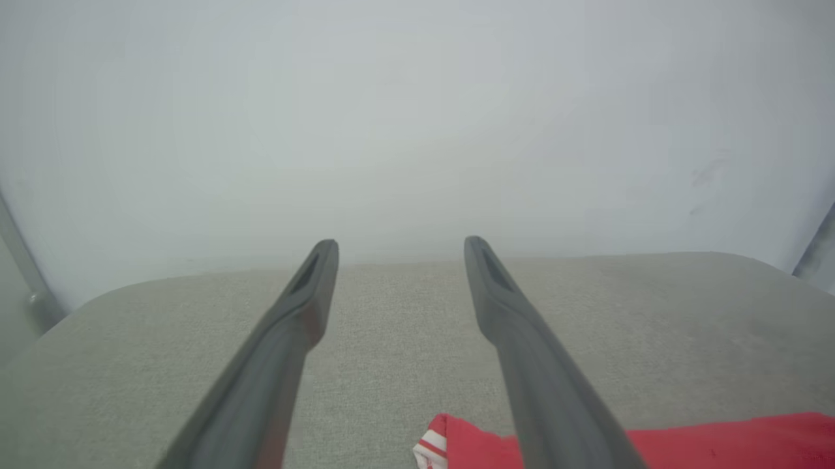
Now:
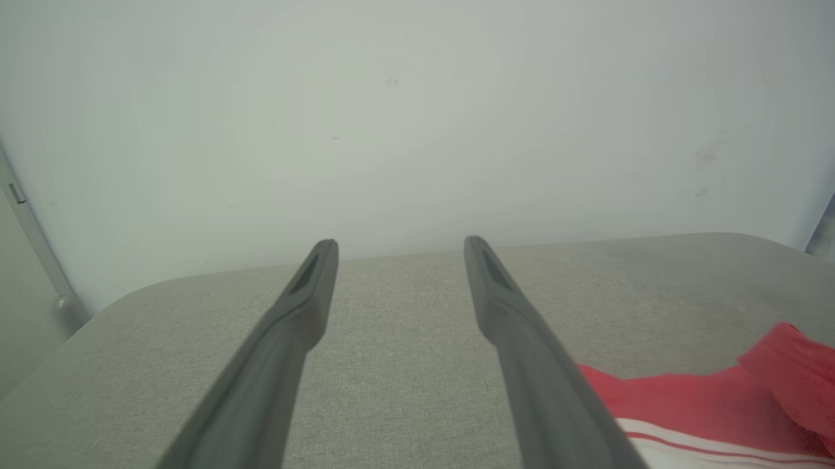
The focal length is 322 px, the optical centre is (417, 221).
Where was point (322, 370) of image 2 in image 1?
[299, 396]
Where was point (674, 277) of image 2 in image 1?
[668, 302]
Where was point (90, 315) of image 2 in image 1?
[65, 313]
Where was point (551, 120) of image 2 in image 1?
[550, 132]
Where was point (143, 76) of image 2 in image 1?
[126, 67]
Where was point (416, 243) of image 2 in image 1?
[406, 250]
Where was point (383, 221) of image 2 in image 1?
[374, 227]
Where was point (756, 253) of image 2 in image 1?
[750, 278]
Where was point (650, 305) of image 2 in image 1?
[643, 333]
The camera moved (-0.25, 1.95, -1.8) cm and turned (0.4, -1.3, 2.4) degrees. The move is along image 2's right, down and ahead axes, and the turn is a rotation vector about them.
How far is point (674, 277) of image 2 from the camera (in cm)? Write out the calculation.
Same point in image 1: (668, 302)
Lens distortion: small
With the camera's turn undone = (668, 302) rotated by (-0.4, 1.3, -2.4) degrees = (684, 295)
Parallax in y = 295 - 277 = 18 px
Pixels from centre = 295 - 221 = 74 px
Depth = (focal length * move down - pixels from centre * move ahead) / parallax = (322 * 1.95 - 74 * (-1.8)) / 18 = (627.9 - (-133.2)) / 18 = 761.1 / 18 = 42.3 cm
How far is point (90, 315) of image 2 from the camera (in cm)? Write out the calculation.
Same point in image 1: (65, 313)
Lens distortion: too large to triangulate
Estimated depth: about 64.0 cm
